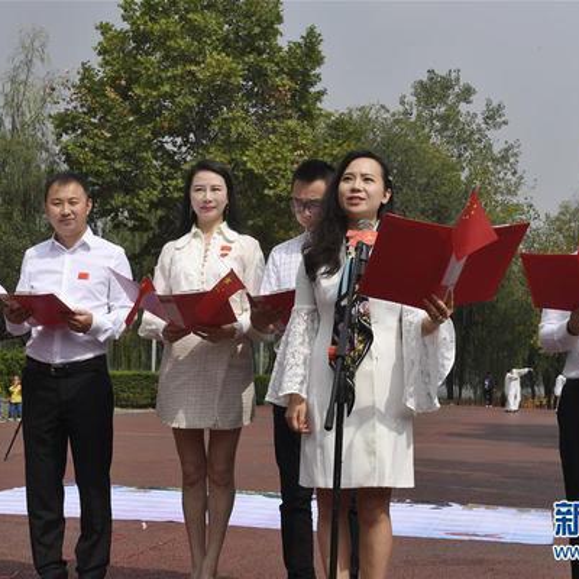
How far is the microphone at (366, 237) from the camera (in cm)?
457.6
